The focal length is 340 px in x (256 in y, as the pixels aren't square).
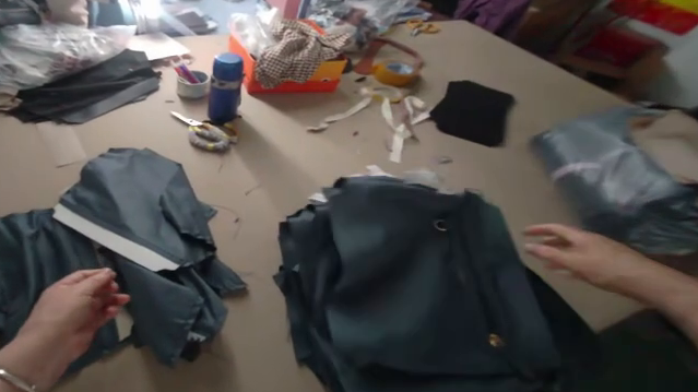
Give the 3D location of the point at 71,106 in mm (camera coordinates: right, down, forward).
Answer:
(-602, -261, 598)

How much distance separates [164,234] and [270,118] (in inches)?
18.43

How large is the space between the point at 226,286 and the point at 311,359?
16.2 cm

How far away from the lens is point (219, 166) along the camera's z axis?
0.66m

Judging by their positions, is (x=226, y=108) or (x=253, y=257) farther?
(x=226, y=108)

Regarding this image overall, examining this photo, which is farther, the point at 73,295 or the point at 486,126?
the point at 486,126

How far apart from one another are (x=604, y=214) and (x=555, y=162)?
188mm

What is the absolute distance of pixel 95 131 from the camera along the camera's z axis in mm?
600

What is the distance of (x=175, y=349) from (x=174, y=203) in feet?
0.89

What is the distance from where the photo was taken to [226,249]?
0.55 metres

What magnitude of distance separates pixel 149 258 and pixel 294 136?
49.1cm

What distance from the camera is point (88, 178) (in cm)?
52.1

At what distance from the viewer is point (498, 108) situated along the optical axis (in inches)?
45.51

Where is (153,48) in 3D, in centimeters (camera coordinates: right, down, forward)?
(-52.6, -54.9, 80.0)

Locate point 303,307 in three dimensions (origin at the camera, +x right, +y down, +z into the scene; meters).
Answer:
(-0.062, 0.191, 0.470)

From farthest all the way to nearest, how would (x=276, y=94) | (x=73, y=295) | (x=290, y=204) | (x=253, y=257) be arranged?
(x=276, y=94) > (x=290, y=204) > (x=253, y=257) > (x=73, y=295)

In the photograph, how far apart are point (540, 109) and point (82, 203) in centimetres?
128.3

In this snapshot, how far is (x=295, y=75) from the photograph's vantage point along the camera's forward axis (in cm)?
79.6

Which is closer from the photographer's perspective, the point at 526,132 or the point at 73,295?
the point at 73,295

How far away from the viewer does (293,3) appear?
45.69 inches

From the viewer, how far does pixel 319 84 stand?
907 millimetres

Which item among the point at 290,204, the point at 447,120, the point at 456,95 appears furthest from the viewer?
the point at 456,95

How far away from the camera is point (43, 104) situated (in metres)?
0.57
